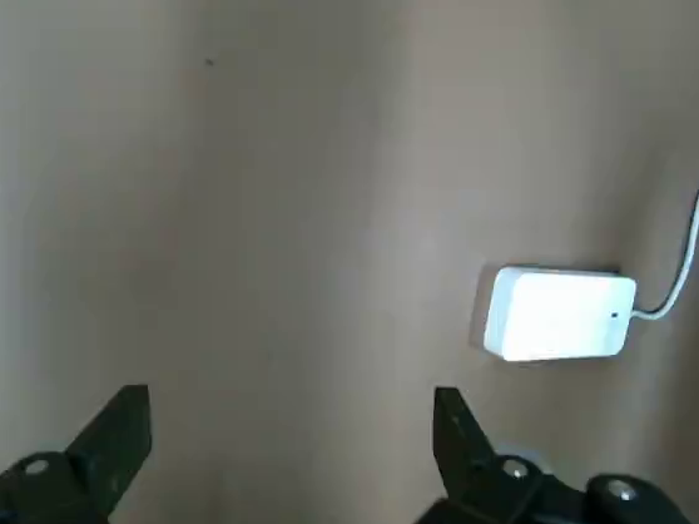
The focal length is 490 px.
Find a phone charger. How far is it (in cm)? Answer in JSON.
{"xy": [548, 314], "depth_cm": 46.8}
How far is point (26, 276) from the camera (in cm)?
30.0
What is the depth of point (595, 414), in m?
0.578
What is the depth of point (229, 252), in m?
0.353
